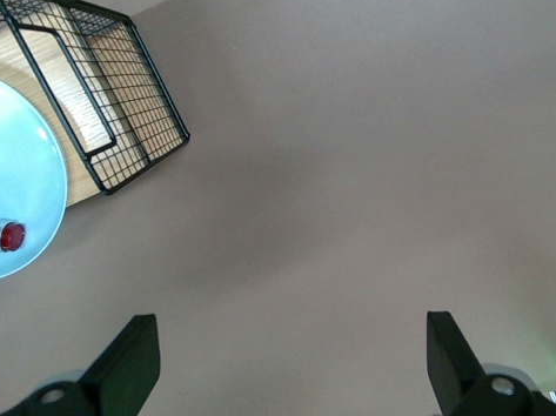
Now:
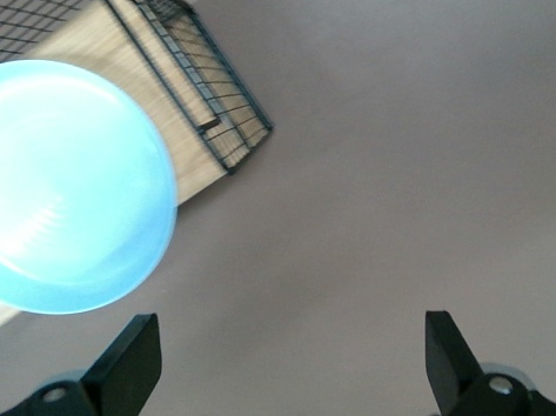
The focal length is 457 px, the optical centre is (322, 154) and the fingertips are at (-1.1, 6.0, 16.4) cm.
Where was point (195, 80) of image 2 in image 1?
[102, 102]
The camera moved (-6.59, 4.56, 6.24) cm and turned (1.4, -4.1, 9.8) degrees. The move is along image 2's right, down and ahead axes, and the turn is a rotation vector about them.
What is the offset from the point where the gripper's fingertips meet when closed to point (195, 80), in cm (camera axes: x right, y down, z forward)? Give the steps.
In image 1: (102, 102)
Lens distortion: small
Corrected for the turn = (102, 102) rotated by (-1.4, 4.1, -9.8) degrees = (137, 149)
Disparity in y = 149 - 80 = 69 px
Pixels from centre = 149 - 154 = -5 px
Depth = (focal length · move down - pixels from centre · move ahead) / disparity = (457 · 4.56 - (-5) · 6.24) / 69 = (2083.92 - (-31.2)) / 69 = 2115.12 / 69 = 30.7 cm
Right of the camera = (x - centre x) · depth / focal length = (195 - 322) · 30.7 / 457 = -8.5 cm
Down from the camera = (y - centre y) · depth / focal length = (80 - 154) · 30.7 / 457 = -5.0 cm
From the fingertips = (right, down, depth) - fingertips = (-8.5, -5.0, 30.7) - (-1.1, 6.0, 16.4) = (-7.4, -11.0, 14.3) cm
Between the fingers? no
